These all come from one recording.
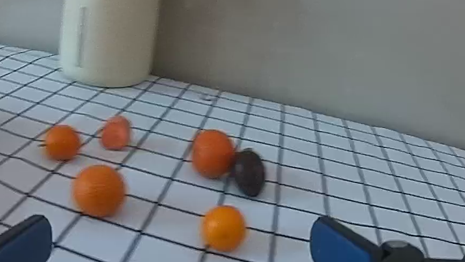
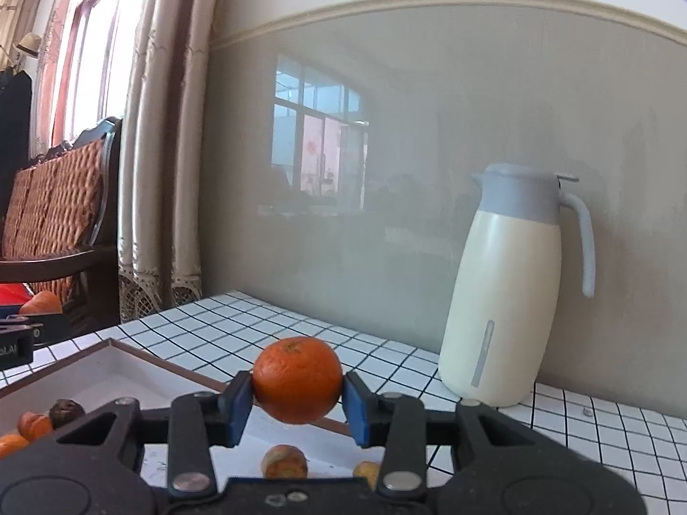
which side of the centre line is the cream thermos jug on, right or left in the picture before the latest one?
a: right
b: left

b: left

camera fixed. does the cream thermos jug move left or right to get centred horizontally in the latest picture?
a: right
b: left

b: left

